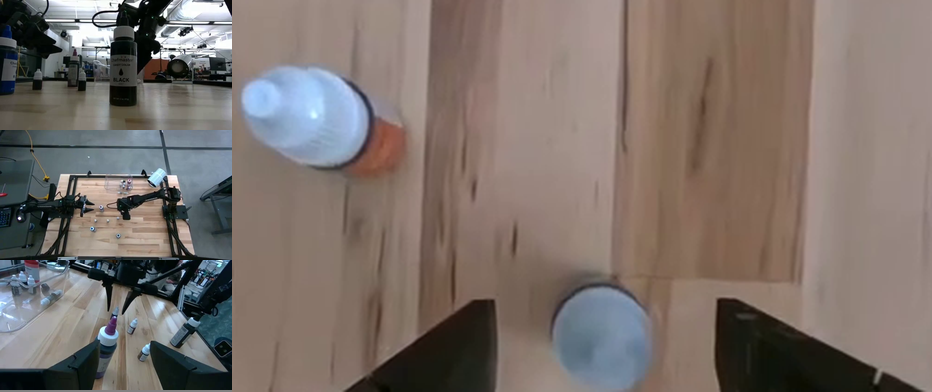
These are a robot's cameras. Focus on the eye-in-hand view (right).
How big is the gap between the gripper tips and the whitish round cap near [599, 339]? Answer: 0.4 inches.
